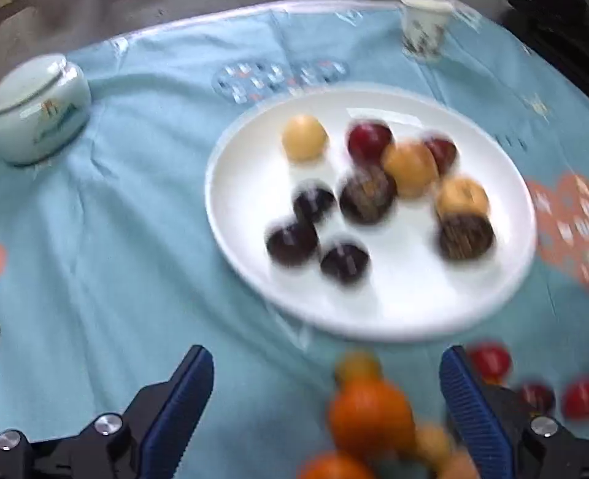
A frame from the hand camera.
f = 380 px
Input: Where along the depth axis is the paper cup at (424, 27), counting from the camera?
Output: roughly 16.2 inches
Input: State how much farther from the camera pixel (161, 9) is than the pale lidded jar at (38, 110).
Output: roughly 22.0 inches
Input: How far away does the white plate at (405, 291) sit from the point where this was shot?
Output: roughly 9.7 inches
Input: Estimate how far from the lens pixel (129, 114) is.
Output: roughly 15.0 inches
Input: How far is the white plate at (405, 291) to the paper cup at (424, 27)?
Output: roughly 14.3 inches
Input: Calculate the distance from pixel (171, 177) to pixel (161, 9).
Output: roughly 33.2 inches
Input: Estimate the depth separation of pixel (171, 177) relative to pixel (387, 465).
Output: roughly 5.3 inches
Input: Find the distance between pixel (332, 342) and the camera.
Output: roughly 9.0 inches
